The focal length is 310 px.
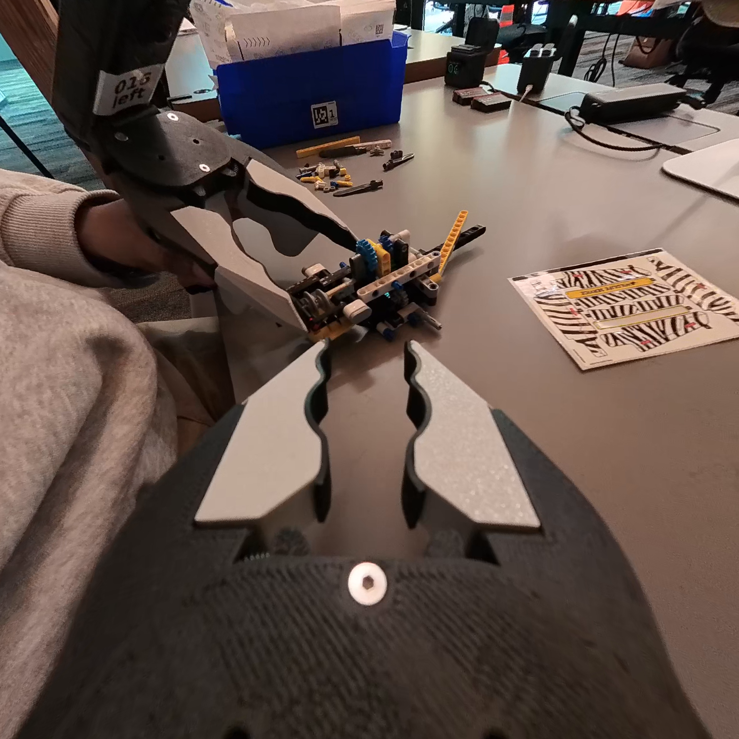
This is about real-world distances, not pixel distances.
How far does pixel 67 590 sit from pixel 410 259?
0.823ft

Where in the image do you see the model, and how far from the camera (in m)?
[383,280], 0.213 m

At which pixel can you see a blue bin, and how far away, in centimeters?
(311, 92), 46.1 centimeters

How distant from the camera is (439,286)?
27.1 cm

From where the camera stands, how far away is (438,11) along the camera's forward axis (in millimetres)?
3476

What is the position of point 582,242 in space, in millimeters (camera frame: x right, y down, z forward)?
(202, -121, 295)

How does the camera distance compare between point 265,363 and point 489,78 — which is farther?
point 489,78

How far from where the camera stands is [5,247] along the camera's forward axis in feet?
0.725

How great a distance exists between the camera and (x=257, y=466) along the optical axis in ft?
0.242

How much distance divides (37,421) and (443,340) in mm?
219

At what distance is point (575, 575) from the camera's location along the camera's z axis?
55 mm

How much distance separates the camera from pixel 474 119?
52.0 centimetres

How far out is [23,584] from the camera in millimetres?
110

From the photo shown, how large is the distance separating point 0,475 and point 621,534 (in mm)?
256

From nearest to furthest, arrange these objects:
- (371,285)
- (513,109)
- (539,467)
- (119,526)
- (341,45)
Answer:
(539,467), (119,526), (371,285), (341,45), (513,109)

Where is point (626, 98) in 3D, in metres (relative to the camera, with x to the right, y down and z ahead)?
(0.385, -0.406, 0.465)

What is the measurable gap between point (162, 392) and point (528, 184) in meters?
0.437

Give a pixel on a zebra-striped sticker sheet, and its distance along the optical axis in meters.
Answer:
(624,304), 0.243 meters

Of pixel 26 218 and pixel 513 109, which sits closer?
pixel 26 218

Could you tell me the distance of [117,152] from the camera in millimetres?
173
